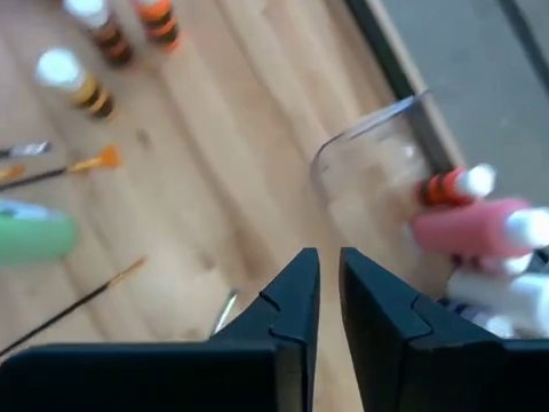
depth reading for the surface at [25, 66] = 39.6 centimeters.
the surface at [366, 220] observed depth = 41.7 centimeters.
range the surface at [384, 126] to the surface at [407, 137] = 3.1 centimeters.
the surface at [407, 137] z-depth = 42.9 centimeters.
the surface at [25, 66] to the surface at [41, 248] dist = 20.0 centimeters.
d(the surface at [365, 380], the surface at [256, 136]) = 35.0 centimeters.
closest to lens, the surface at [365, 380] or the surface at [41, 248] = The surface at [365, 380].
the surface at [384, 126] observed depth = 42.8 centimeters.
